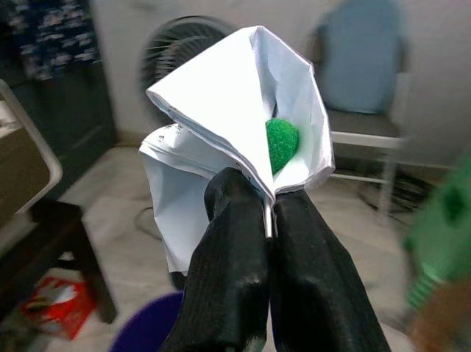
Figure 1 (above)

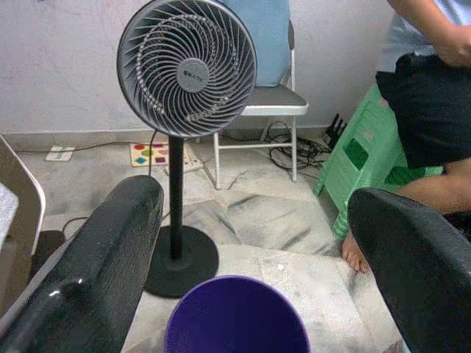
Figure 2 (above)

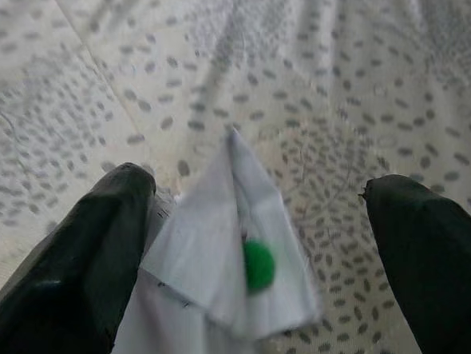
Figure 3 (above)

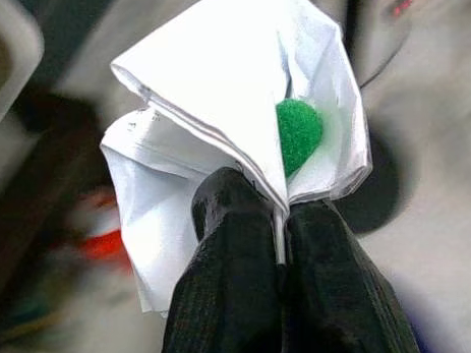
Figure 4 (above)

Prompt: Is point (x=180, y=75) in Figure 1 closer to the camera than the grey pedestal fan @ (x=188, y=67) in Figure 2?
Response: Yes.

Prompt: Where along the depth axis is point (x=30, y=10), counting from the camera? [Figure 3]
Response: 0.189 m.

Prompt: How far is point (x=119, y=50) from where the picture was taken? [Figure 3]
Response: 0.184 m.

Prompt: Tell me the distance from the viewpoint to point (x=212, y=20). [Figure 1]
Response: 0.522 m.

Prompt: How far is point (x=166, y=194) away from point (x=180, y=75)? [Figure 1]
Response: 0.049 m.

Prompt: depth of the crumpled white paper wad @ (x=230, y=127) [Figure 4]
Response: 0.084 m.

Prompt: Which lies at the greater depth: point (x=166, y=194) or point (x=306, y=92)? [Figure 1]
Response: Point (x=166, y=194).

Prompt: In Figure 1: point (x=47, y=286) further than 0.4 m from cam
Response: Yes.

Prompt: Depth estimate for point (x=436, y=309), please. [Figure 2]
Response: 0.062 m.

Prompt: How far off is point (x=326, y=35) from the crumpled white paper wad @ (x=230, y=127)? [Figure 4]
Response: 0.045 m.

